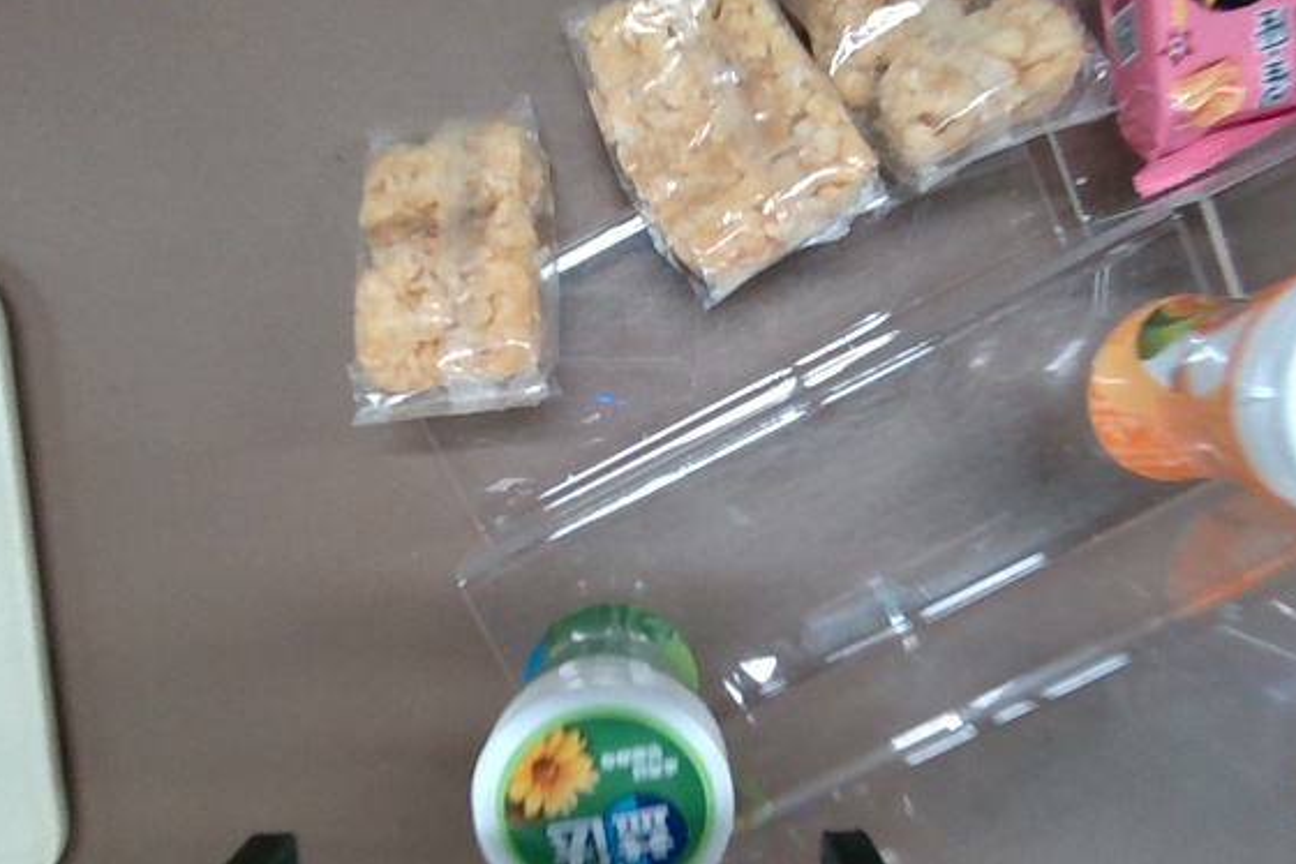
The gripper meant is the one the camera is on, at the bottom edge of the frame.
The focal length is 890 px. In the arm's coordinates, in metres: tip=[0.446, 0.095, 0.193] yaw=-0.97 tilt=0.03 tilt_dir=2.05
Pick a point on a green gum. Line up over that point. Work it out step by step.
Green gum: pixel (604, 795)
Where the gripper would land: (582, 778)
Gap right in the picture ≈ 0.004 m
Gap up in the picture ≈ -0.004 m
Picture right, in the arm's axes = (cos(yaw), sin(yaw)) = (cos(-0.97), sin(-0.97)) = (0.565, -0.825)
Picture up, in the arm's axes = (-sin(yaw), cos(yaw)) = (0.825, 0.565)
Move = gap right * picture right + gap up * picture up = 0.004 * (0.565, -0.825) + (-0.004) * (0.825, 0.565) = (-0.001, -0.006) m
Goal = tip + move = (0.446, 0.095) + (-0.001, -0.006) = (0.445, 0.089) m
Distance to move = sqrt((-0.001)^2 + (-0.006)^2) = 0.006 m
Lined up to begin with (within 0.02 m)? 0.006 < 0.02, so yes
